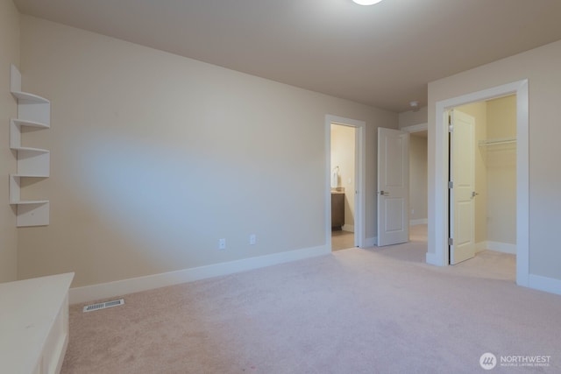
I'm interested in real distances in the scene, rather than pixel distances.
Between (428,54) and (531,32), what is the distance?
2.65ft

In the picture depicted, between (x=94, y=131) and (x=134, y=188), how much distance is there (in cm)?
61

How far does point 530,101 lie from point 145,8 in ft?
12.1

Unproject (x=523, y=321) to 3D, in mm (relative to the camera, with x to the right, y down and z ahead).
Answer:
(1854, 1022, 2018)

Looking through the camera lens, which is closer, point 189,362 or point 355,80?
point 189,362

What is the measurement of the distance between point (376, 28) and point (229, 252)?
2734 mm

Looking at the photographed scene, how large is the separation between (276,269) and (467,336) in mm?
1975

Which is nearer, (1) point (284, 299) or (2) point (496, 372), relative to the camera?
(2) point (496, 372)

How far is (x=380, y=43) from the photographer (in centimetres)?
255

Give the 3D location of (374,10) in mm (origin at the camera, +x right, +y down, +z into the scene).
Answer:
(740, -1383, 2078)

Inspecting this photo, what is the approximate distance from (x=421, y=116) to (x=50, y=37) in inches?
200

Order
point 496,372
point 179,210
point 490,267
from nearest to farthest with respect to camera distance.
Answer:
point 496,372 → point 179,210 → point 490,267

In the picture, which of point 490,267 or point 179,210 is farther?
point 490,267

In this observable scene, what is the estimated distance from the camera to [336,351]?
165 centimetres

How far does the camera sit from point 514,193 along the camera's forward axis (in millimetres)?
4004

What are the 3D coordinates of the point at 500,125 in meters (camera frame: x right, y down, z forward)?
(3.43, -0.96, 4.13)

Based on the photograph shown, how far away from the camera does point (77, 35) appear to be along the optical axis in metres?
2.35

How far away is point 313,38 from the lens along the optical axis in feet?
8.16

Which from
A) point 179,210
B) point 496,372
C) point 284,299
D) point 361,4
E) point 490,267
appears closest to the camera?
point 496,372

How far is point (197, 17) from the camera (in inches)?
85.5

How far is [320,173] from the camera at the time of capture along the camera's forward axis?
155 inches

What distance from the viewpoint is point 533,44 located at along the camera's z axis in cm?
257

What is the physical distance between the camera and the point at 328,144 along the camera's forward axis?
13.1ft
